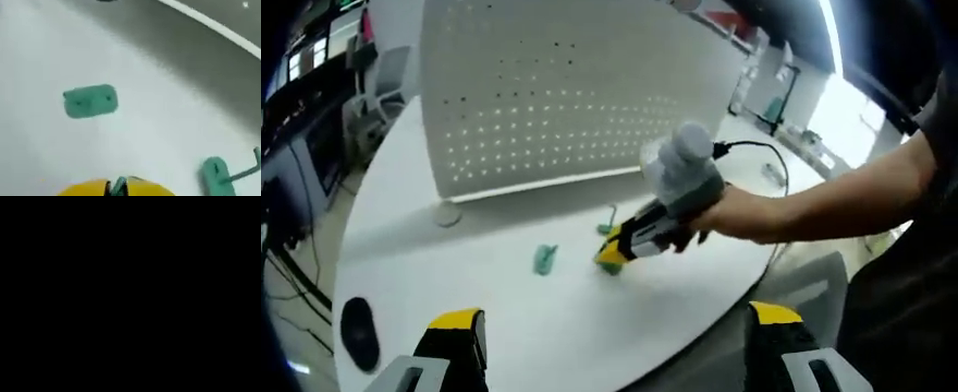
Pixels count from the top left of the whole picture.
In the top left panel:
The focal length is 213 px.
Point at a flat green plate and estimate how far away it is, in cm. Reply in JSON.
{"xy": [90, 101], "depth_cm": 17.3}
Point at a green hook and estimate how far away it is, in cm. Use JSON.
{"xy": [224, 181], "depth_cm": 12.3}
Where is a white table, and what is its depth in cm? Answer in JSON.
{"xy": [2, 133], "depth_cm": 17.2}
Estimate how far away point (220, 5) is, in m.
0.20
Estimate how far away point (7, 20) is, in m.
0.28
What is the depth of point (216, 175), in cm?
12.7
